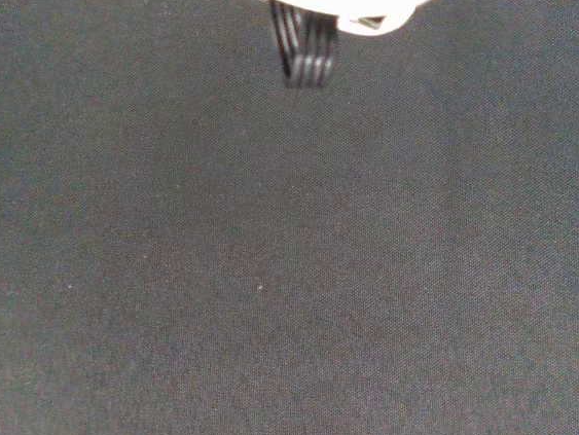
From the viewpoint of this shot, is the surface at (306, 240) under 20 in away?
Yes
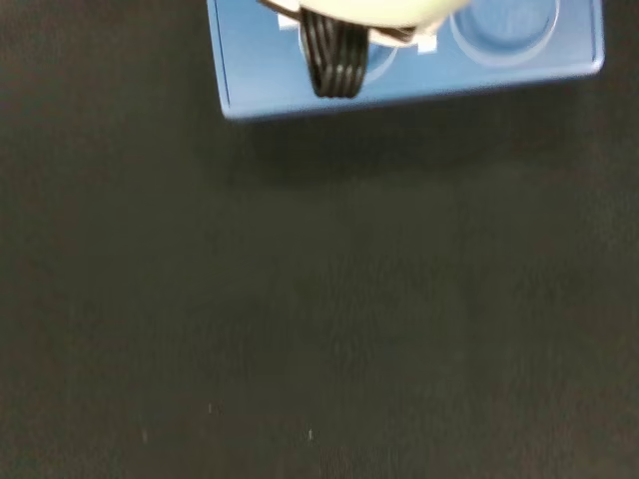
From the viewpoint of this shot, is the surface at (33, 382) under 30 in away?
Yes
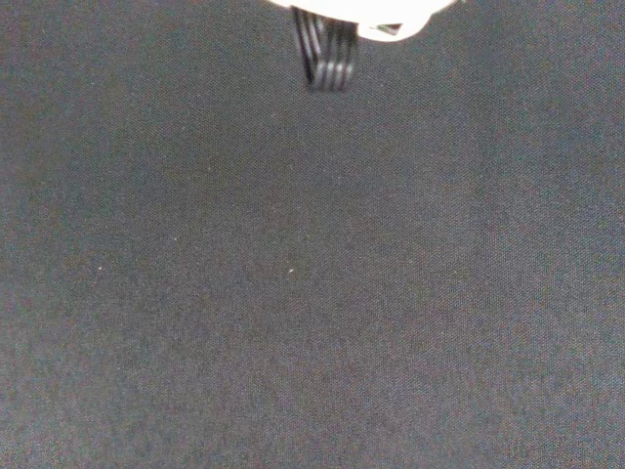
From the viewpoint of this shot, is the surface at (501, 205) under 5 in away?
No
